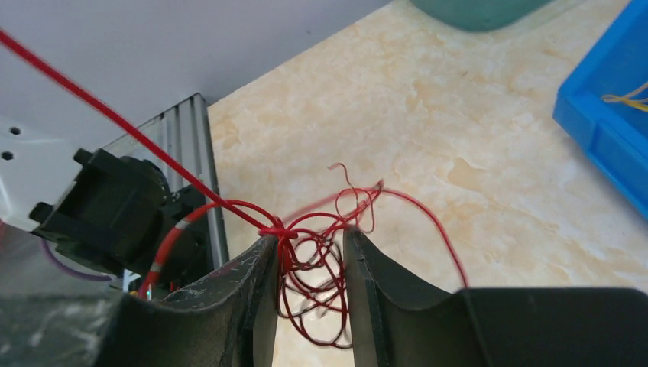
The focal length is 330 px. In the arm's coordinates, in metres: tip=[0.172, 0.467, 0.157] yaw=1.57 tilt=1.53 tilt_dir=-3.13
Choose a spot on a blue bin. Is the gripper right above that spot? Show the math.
Blue bin: at (606, 126)
Going straight down, the gripper lands at: (382, 319)
Offset right in the image ≈ 0.176 m
Offset up in the image ≈ 0.089 m
Image right, in the arm's axes = (cos(yaw), sin(yaw)) = (cos(1.57), sin(1.57)) = (0.001, 1.000)
Image up, in the arm's axes = (-sin(yaw), cos(yaw)) = (-1.000, 0.001)
Move = offset right × image right + offset up × image up = 0.176 × (0.001, 1.000) + 0.089 × (-1.000, 0.001) = (-0.089, 0.176) m
New position = tip + move = (0.172, 0.467) + (-0.089, 0.176) = (0.083, 0.643) m
Distance to move = √((-0.089)² + 0.176²) = 0.197 m
Lined up (within 0.02 m)? 0.197 ≥ 0.02, so no
